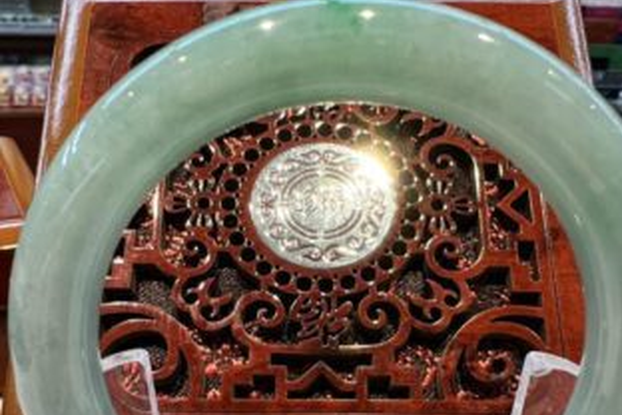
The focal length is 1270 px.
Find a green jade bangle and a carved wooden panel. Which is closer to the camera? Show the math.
Green jade bangle: pixel (375, 74), depth ≈ 14.5 cm
Carved wooden panel: pixel (335, 290), depth ≈ 20.0 cm
Comparison: 14.5 < 20.0
Answer: green jade bangle
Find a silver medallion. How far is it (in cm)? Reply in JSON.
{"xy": [323, 204], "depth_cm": 19.8}
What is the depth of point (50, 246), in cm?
14.7
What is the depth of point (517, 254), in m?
0.200
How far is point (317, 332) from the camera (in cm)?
19.9
